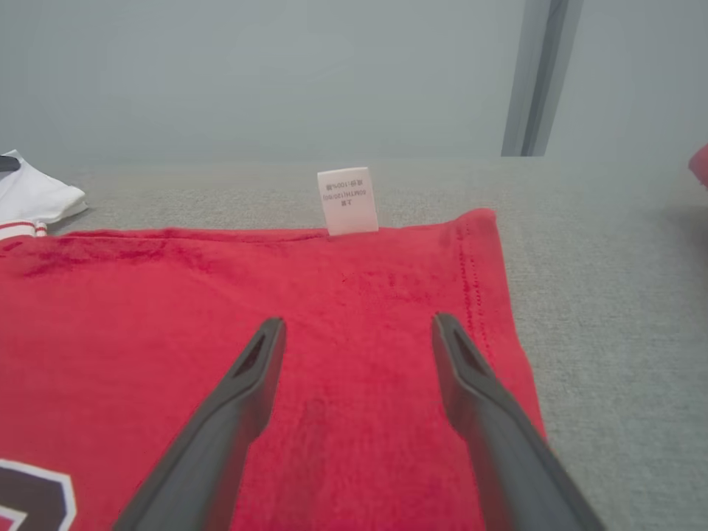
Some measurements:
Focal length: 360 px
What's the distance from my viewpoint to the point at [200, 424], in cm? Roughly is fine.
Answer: 7 centimetres.
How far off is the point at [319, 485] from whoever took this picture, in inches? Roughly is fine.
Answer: 4 inches.
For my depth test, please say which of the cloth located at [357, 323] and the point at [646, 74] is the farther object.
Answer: The point at [646, 74].
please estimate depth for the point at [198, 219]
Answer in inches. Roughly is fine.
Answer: 10 inches.
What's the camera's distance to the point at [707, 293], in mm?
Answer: 155 millimetres.
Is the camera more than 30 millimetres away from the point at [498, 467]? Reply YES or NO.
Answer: YES.
